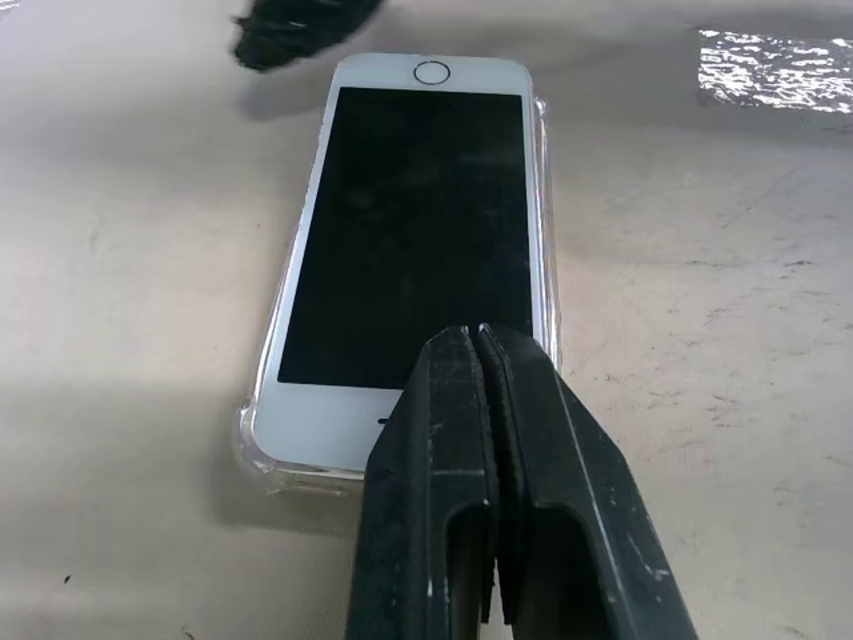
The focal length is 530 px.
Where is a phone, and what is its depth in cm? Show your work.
Location: (419, 239)
Edge pixels: (295, 238), (547, 302)
Size in pixels = sqrt((547 - 295)**2 + (302 - 238)**2) = 260 px
Real size ~ 6.0 cm
Distance from the camera = focal length * real size / size in pixels = 530 * 6.0 / 260 = 12.2 cm
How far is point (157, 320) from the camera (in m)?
0.12
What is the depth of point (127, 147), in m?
0.15
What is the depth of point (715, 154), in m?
0.15
